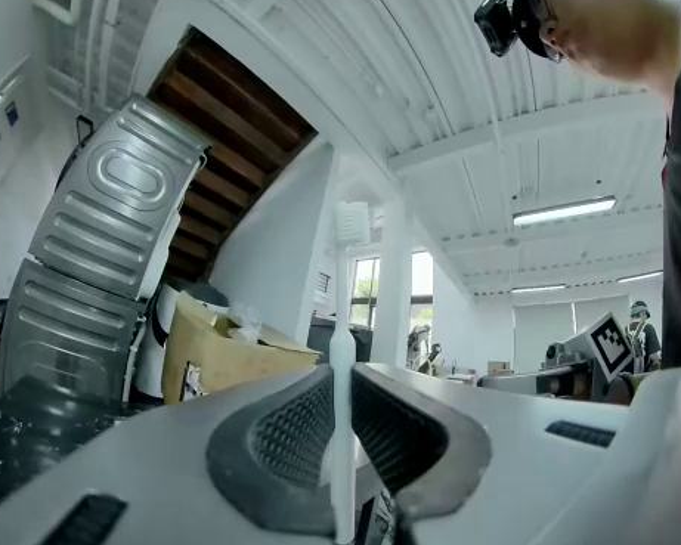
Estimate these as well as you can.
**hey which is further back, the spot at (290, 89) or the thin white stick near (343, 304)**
The spot at (290, 89)

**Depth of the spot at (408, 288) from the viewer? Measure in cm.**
199.1 cm

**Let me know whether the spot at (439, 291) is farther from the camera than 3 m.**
Yep

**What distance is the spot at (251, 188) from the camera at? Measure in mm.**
2002 mm

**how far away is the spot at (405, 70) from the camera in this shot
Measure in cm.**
121.0 cm

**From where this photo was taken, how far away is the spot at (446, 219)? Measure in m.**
2.895 m

